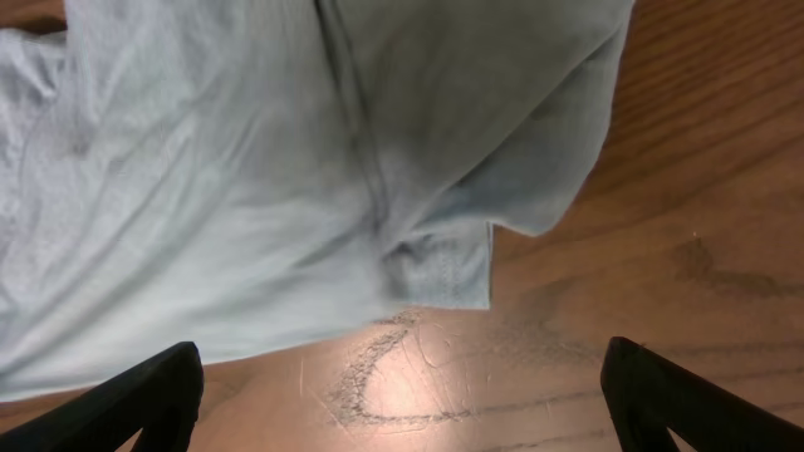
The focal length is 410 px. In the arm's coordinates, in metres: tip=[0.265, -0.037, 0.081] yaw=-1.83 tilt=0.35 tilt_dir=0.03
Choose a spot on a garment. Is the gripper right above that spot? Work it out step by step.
Garment: pixel (271, 152)
Where the gripper would land: (420, 279)
Error right in the image ≈ -0.069 m
Error up in the image ≈ 0.059 m
Image right, in the arm's axes = (cos(yaw), sin(yaw)) = (cos(-1.83), sin(-1.83)) = (-0.256, -0.967)
Image up, in the arm's axes = (-sin(yaw), cos(yaw)) = (0.967, -0.256)
Move = error right × image right + error up × image up = -0.069 × (-0.256, -0.967) + 0.059 × (0.967, -0.256) = (0.075, 0.052) m
Target = tip + move = (0.265, -0.037) + (0.075, 0.052) = (0.340, 0.015) m
Distance to move = √(0.075² + 0.052²) = 0.091 m
Lined up (within 0.02 m)? 0.091 ≥ 0.02, so no
